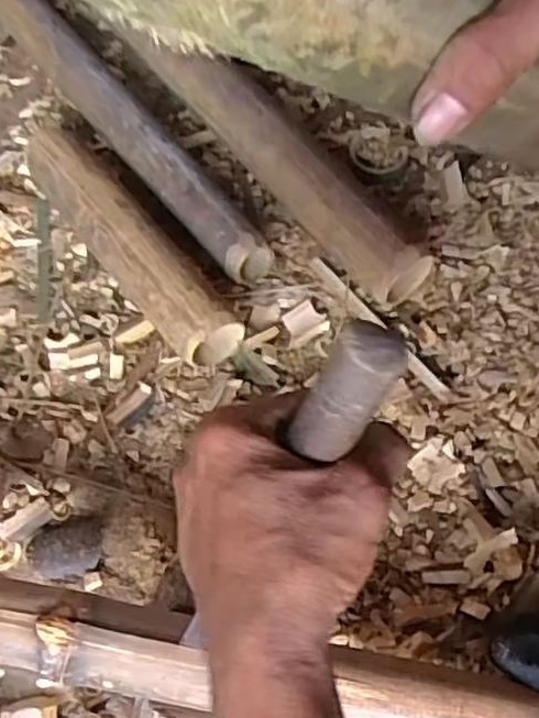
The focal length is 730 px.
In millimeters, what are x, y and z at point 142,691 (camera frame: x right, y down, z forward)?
(-76, 198, 405)

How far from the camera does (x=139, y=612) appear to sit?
423 millimetres

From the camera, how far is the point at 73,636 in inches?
15.75

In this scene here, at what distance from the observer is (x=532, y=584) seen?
1.618ft

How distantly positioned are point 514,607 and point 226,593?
0.313 metres

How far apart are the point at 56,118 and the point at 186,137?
136 millimetres

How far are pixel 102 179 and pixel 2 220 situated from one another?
11.9cm

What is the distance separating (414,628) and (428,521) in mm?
84

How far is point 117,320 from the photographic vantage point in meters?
0.639

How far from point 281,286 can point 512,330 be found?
199 millimetres

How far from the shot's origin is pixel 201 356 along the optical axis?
1.980ft

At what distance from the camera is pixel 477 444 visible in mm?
568

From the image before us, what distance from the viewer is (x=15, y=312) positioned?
0.647m

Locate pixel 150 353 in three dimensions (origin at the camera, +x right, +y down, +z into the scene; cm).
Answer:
(-9.9, 0.2, 62.0)

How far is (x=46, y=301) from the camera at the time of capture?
0.655m

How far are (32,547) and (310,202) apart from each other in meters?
0.356

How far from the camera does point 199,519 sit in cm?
28.1

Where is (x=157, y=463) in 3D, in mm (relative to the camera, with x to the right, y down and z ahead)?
(-88, 87, 574)
